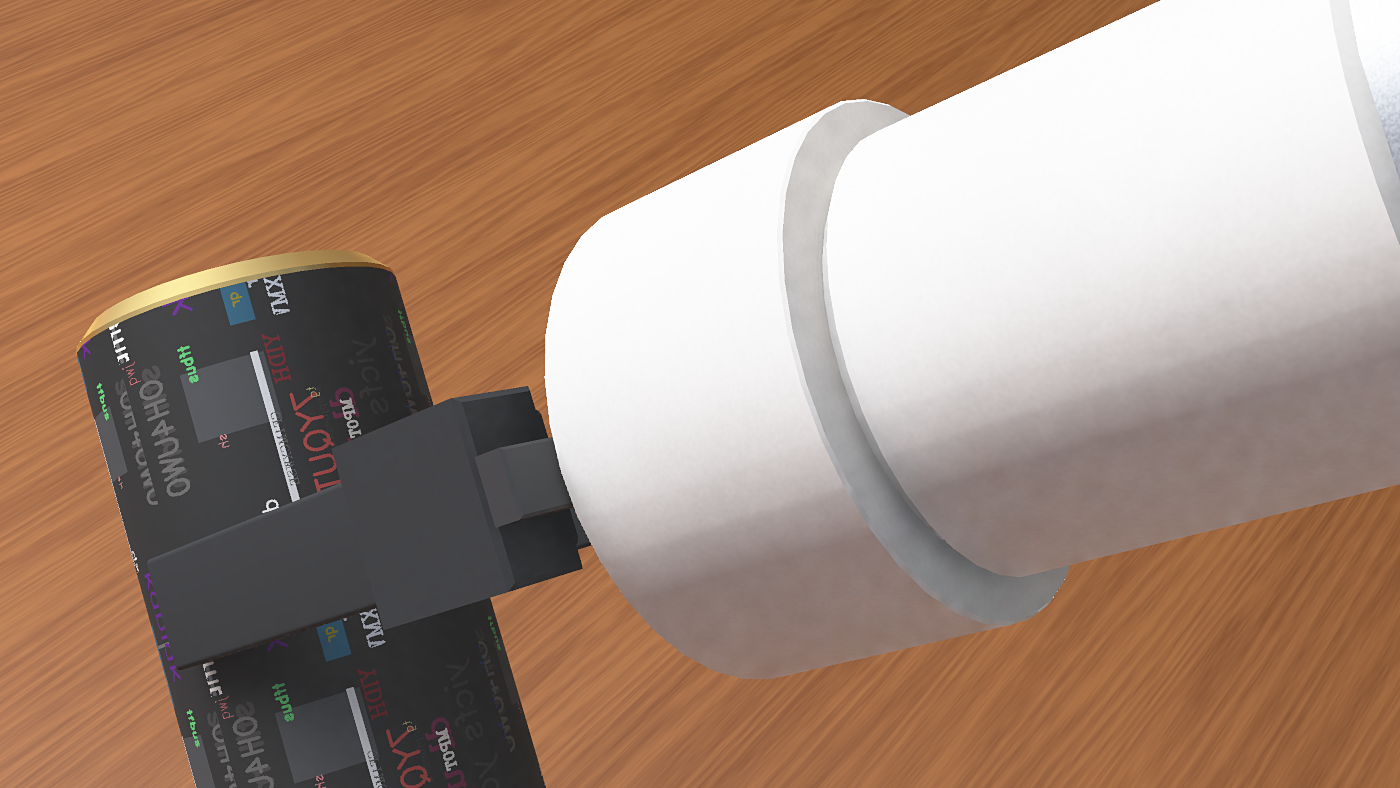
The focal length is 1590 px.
[request] Which is the more faraway one, the surface at x=410, y=602 or the surface at x=241, y=673?
[reply] surface at x=241, y=673
[request] From this vantage point, how far off is the surface at x=1057, y=585 (centimetres)? Just the number.
[reply] 24
[request] Next, the distance between the surface at x=867, y=317 and the surface at x=241, y=673. Use centimetres. Just the number.
[reply] 15
[request] the depth at the surface at x=867, y=317 (centimetres)? Just the number.
[reply] 20
